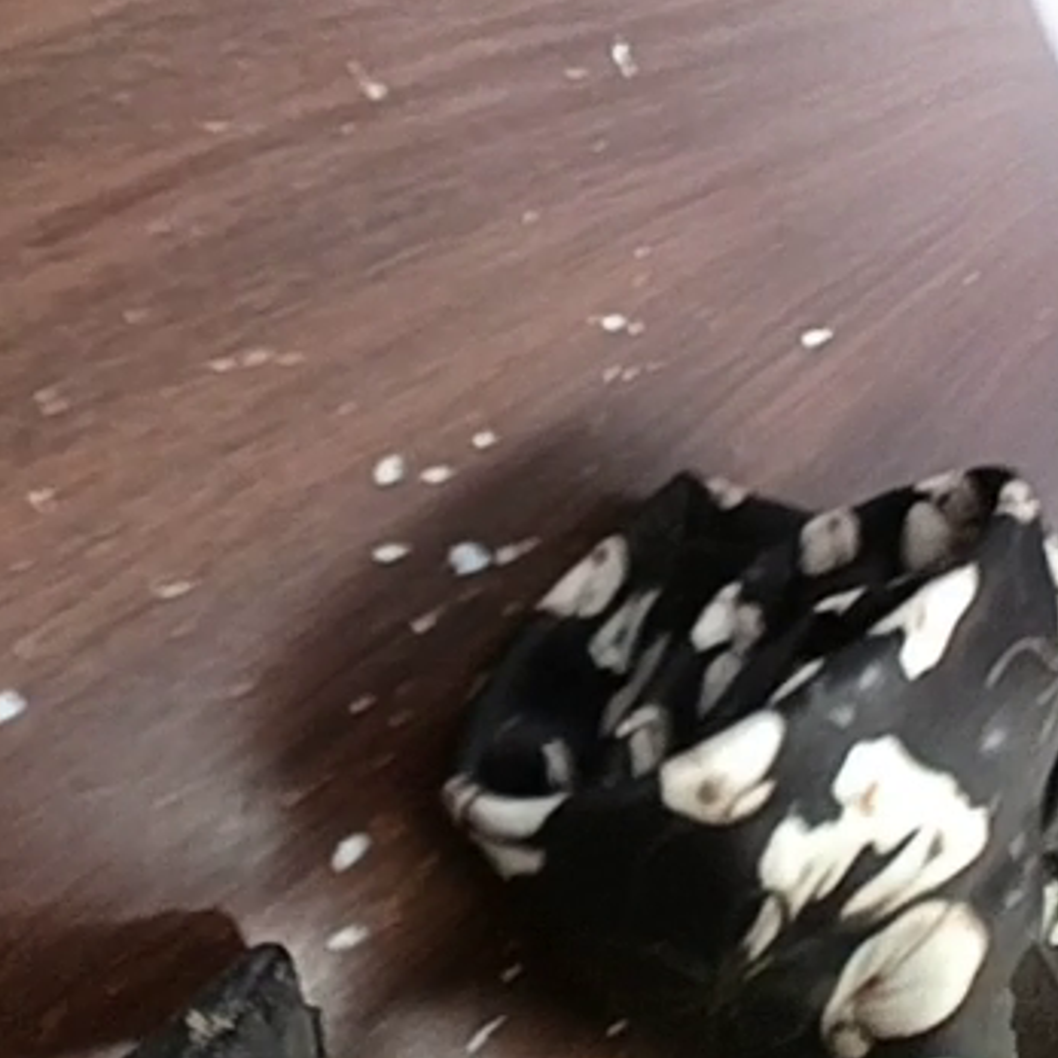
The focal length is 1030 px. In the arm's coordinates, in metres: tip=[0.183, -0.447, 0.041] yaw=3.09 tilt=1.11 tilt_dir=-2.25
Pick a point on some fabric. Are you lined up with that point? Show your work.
Fabric: pixel (760, 748)
Where the gripper would land if lowered straight down: (468, 975)
Error right in the picture ≈ 0.000 m
Error up in the picture ≈ 0.026 m
Picture right, in the arm's axes = (cos(yaw), sin(yaw)) = (cos(3.09), sin(3.09)) = (-0.999, 0.052)
Picture up, in the arm's axes = (-sin(yaw), cos(yaw)) = (-0.052, -0.999)
Move = error right * picture right + error up * picture up = 0.000 * (-0.999, 0.052) + 0.026 * (-0.052, -0.999) = (-0.001, -0.026) m
New position = tip + move = (0.183, -0.447) + (-0.001, -0.026) = (0.182, -0.473) m
Distance to move = sqrt((-0.001)^2 + (-0.026)^2) = 0.026 m
Lined up (within 0.02 m)? 0.026 >= 0.02, so no
